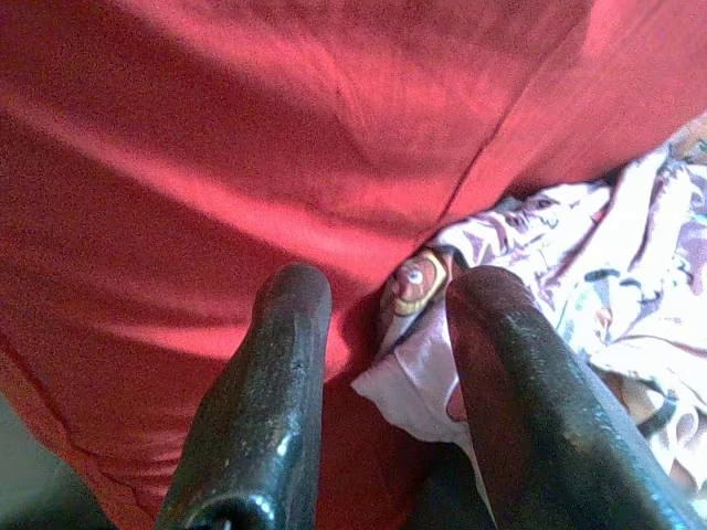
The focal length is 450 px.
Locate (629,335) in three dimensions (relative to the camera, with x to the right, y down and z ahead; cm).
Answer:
(24.4, 6.5, 38.7)

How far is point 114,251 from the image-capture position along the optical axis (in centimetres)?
16.4

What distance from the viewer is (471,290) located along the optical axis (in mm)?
91

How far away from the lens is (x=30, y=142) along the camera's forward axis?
0.12 meters

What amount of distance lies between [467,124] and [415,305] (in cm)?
18.6

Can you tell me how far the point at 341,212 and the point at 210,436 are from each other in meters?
0.17

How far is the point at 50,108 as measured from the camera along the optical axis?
4.69 inches

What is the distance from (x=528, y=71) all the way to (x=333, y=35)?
12.5 cm

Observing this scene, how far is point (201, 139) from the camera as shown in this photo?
0.14m

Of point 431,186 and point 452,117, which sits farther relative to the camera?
point 431,186

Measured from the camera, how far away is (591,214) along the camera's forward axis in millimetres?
489

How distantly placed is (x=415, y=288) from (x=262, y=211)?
0.714 ft

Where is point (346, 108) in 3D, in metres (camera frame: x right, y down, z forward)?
(-0.002, -0.057, 0.165)

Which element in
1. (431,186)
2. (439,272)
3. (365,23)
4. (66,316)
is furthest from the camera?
(439,272)

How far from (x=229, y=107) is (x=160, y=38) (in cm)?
2.9

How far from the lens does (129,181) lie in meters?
0.14

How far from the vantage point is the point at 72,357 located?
0.21 metres

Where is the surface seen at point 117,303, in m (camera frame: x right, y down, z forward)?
(-0.097, 0.017, 0.184)

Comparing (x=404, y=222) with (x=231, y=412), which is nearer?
(x=231, y=412)

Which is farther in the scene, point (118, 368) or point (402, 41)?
point (118, 368)

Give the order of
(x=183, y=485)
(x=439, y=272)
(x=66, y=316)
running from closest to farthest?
(x=183, y=485) < (x=66, y=316) < (x=439, y=272)

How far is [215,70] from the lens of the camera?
128 millimetres

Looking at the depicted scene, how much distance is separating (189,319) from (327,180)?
9.3 cm
